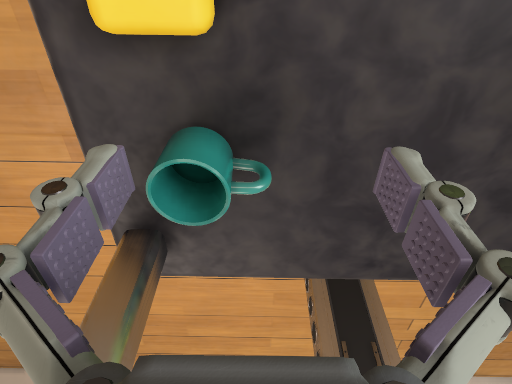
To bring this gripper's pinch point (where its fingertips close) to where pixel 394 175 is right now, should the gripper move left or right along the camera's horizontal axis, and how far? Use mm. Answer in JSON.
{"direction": "right", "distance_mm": 54}

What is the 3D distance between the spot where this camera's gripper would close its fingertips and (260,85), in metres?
0.166

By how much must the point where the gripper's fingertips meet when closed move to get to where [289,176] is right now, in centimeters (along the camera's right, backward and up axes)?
(3.6, -20.2, 0.6)

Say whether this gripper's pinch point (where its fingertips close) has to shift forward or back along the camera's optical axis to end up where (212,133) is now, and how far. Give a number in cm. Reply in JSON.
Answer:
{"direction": "forward", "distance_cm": 16.1}

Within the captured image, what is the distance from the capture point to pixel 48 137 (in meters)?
1.228

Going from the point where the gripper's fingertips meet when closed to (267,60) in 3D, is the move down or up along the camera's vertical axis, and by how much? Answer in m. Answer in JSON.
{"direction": "up", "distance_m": 0.099}

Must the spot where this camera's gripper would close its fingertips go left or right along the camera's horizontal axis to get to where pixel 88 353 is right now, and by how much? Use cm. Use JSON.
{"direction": "left", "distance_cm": 3.6}

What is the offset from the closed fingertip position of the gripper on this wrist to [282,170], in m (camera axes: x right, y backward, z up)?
(0.029, -0.197, 0.012)

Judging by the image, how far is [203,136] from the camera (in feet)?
0.949

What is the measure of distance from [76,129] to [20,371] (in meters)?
2.937

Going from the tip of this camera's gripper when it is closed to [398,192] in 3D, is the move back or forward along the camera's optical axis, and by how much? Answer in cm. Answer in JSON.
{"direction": "back", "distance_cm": 2.0}

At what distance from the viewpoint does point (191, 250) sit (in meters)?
0.413

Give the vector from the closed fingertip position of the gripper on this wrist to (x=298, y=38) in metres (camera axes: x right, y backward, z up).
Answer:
(0.035, -0.120, 0.113)

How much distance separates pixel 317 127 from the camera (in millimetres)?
307

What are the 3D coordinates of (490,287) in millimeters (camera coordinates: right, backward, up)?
(58, -80, -24)

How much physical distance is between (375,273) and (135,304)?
11.96 inches

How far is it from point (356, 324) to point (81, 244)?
0.921 metres

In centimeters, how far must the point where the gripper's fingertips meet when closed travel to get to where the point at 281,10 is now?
16.9

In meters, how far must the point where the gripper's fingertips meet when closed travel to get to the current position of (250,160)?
0.172

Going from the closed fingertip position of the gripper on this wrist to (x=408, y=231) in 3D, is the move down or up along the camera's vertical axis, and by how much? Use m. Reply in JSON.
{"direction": "down", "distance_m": 0.024}
